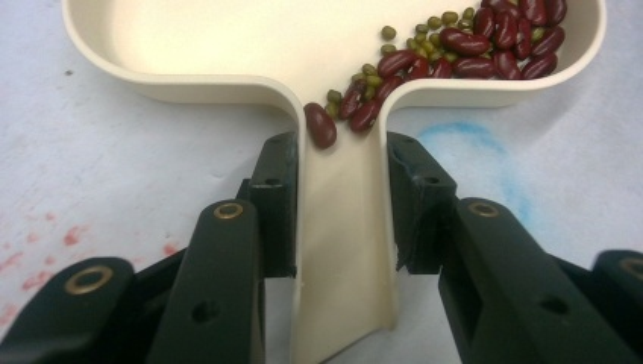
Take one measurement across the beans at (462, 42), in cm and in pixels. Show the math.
True size: about 1.5 cm
Endpoints: (440, 36), (487, 49)
Size in pixels = sqrt((487 - 440)^2 + (49 - 36)^2) = 49 px
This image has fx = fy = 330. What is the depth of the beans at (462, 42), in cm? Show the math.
Distance = focal length * true size / size in pixels = 330 * 1.5 / 49 = 10.1 cm
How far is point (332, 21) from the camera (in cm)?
11.9
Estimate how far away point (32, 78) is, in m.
0.120
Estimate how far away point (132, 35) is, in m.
0.115
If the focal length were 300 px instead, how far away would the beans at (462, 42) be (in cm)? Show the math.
Distance = focal length * true size / size in pixels = 300 * 1.5 / 49 = 9.2 cm
